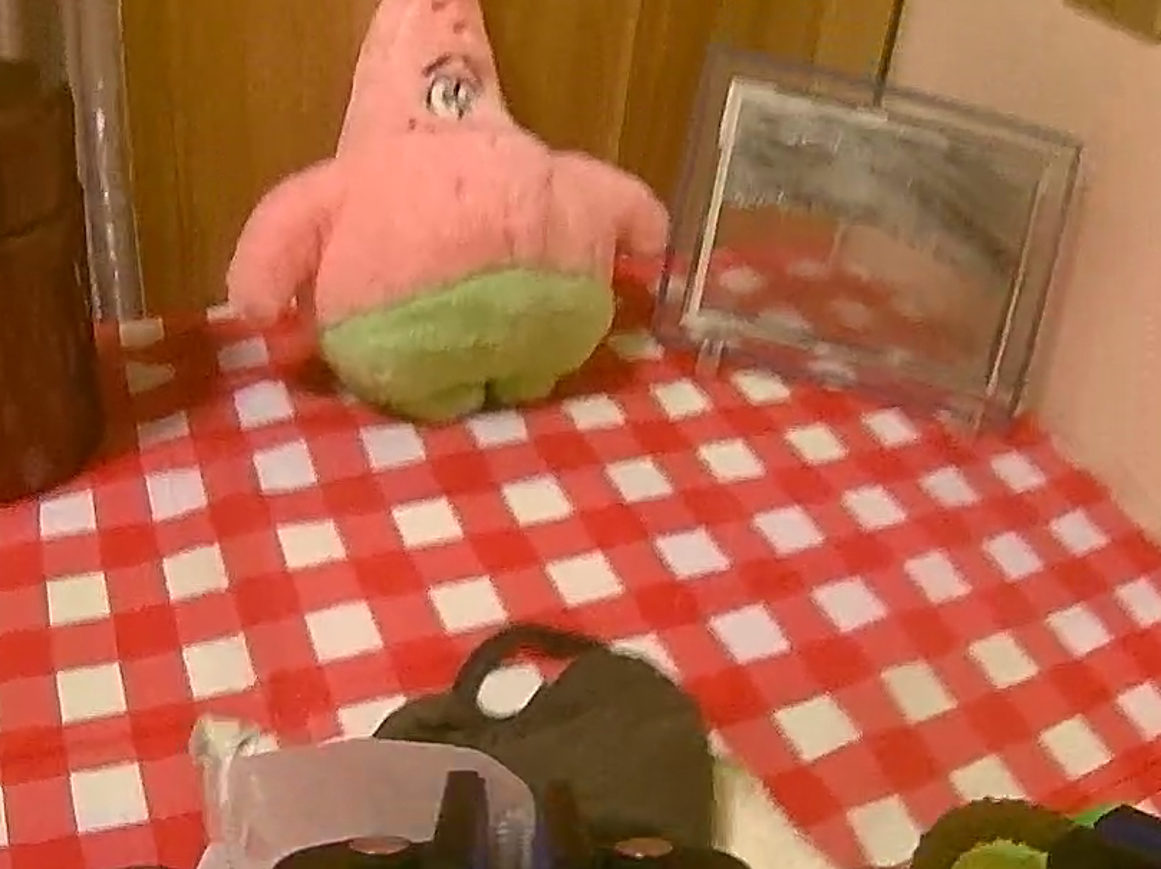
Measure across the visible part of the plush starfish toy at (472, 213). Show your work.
True span ≈ 17.2 cm
Edge pixels: (343, 124), (615, 311)
Span in the image = √((615 - 343)² + (311 - 124)²) = 330 px
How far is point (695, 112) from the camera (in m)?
0.560
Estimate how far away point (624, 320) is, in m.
0.638
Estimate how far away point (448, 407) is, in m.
0.541
